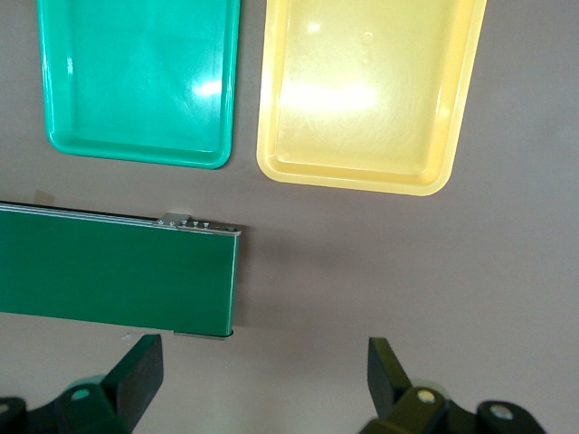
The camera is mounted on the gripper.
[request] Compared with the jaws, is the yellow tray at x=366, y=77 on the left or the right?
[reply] right
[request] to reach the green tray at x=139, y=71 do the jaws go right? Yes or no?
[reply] no
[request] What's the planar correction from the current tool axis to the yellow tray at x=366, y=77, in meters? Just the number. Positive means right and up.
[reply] 0.115, 0.213
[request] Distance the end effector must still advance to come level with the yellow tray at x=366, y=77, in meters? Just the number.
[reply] 0.331
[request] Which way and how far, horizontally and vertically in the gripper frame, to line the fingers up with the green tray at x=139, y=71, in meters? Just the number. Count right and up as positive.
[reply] -0.193, 0.222
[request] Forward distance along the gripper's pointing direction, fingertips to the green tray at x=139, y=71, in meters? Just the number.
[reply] 0.339
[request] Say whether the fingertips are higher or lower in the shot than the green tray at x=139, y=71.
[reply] lower
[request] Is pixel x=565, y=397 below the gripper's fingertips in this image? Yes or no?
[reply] yes
